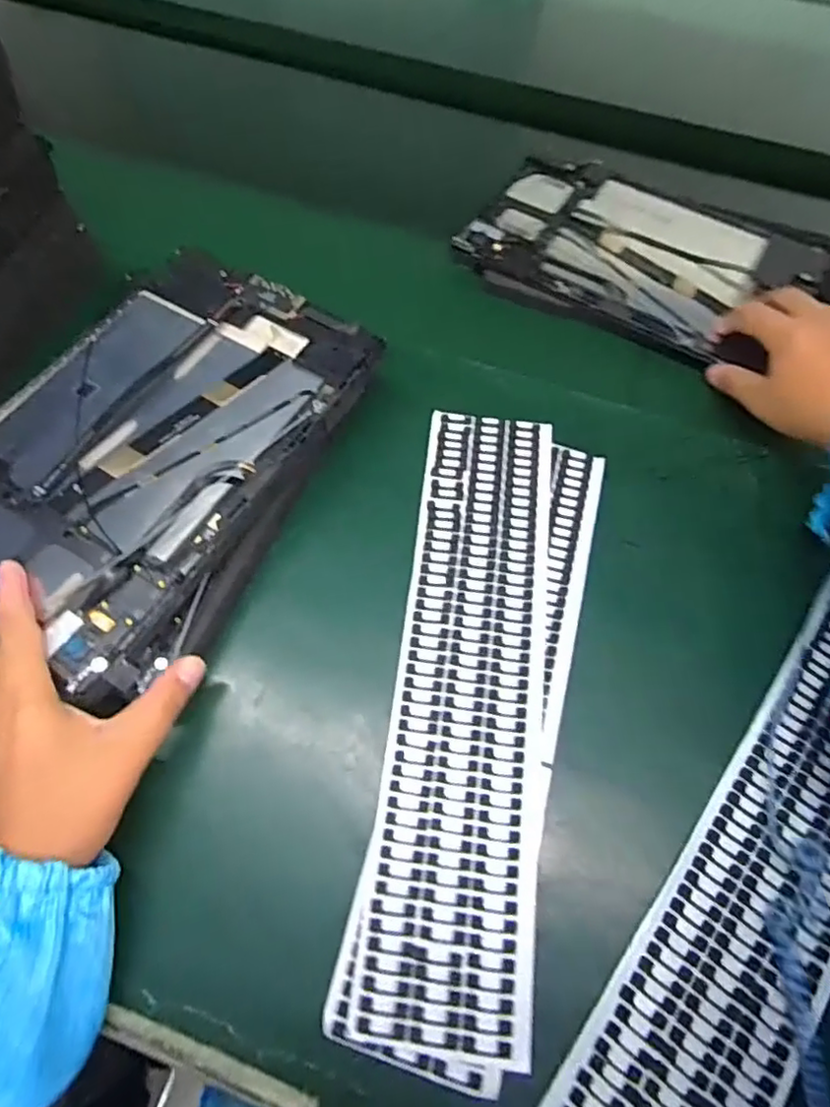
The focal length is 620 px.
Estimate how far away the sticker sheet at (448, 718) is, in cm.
31.0
